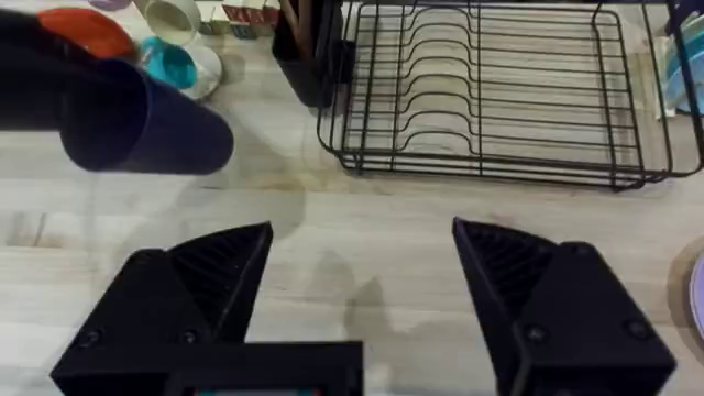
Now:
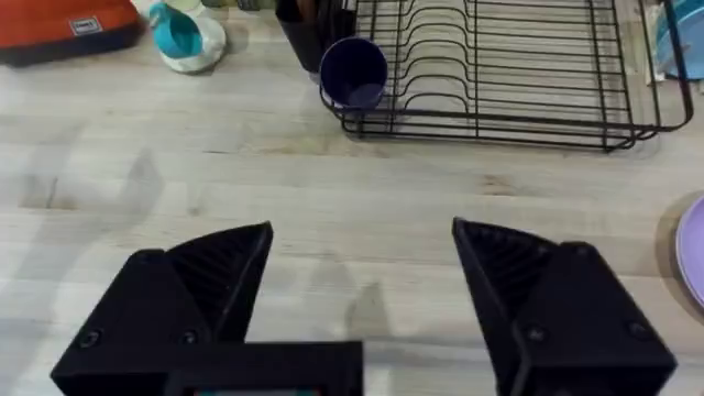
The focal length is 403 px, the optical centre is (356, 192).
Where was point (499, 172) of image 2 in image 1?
[504, 211]
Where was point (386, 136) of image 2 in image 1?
[386, 173]
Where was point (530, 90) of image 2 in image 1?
[536, 125]
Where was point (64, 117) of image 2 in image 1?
[55, 149]
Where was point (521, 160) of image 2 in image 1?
[527, 199]
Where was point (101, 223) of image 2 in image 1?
[91, 263]
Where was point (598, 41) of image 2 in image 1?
[606, 74]
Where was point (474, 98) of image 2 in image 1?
[478, 134]
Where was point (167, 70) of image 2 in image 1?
hidden
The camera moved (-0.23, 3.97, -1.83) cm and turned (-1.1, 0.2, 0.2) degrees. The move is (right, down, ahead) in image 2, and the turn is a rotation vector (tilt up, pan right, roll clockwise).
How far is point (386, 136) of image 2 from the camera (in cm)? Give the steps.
Same point in image 1: (386, 173)
Lens distortion: small
Without the rotation = (386, 173) rotated by (1.1, -0.2, -0.2) degrees = (385, 165)
Disparity in y = 165 − 136 = 29 px
Pixels from centre = 165 − 192 = -27 px
Depth = (focal length × move down − pixels from centre × move ahead) ÷ disparity = (403 × 3.97 − (-27) × (-1.83)) ÷ 29 = (1599.91 − 49.41) ÷ 29 = 1550.5 ÷ 29 = 53.5 cm
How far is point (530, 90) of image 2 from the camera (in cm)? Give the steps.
Same point in image 1: (536, 125)
Lens distortion: small
Without the rotation = (536, 125) rotated by (1.1, -0.2, -0.2) degrees = (535, 117)
Disparity in y = 117 − 90 = 27 px
Pixels from centre = 117 − 192 = -75 px
Depth = (focal length × move down − pixels from centre × move ahead) ÷ disparity = (403 × 3.97 − (-75) × (-1.83)) ÷ 27 = (1599.91 − 137.25) ÷ 27 = 1462.66 ÷ 27 = 54.2 cm
